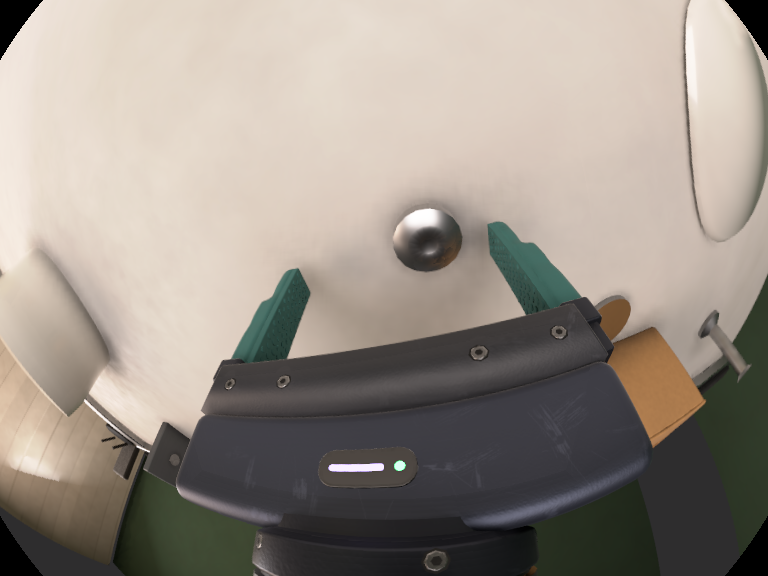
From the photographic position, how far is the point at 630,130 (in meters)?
0.105

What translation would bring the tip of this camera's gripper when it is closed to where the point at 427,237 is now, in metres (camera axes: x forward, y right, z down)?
(-0.009, 0.018, -0.011)

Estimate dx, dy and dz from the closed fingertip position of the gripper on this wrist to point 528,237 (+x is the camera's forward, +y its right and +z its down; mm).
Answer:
(7, 91, -17)

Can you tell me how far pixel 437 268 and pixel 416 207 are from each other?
3.9cm

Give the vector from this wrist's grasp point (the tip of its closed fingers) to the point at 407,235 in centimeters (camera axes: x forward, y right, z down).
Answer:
(-0.8, 0.8, -1.2)

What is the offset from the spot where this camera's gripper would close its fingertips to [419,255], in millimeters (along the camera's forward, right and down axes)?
(-2, 15, -2)

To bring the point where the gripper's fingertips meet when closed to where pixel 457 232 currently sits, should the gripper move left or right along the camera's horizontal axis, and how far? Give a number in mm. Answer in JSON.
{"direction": "right", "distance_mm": 36}

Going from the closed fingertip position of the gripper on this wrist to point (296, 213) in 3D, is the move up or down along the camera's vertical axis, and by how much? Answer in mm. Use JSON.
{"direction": "up", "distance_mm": 29}

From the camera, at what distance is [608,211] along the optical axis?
0.142 metres

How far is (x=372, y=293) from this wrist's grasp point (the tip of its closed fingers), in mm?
43

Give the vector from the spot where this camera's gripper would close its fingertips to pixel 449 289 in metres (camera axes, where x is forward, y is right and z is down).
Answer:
(0.033, 0.041, 0.017)

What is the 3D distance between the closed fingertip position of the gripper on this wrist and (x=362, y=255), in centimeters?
2.7

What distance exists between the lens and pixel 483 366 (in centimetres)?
5.4

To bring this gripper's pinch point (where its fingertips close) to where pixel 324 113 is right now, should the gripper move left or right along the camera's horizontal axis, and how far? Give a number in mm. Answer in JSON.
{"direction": "left", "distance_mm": 37}

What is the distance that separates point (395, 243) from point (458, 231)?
0.118 ft

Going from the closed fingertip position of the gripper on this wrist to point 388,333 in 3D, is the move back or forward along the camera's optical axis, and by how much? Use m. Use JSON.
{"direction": "forward", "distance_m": 0.059}

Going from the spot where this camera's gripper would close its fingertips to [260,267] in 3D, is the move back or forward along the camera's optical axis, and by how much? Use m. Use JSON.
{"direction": "forward", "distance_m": 0.025}

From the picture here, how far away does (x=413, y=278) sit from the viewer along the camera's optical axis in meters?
0.180

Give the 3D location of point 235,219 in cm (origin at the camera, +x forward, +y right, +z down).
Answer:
(15.5, -9.8, -4.5)

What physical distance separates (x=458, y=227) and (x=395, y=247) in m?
0.037
